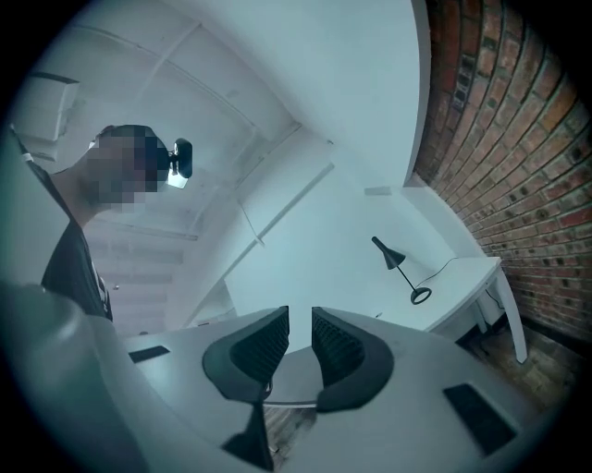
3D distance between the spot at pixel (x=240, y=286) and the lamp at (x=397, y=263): 1.76 m
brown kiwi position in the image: no brown kiwi in this image
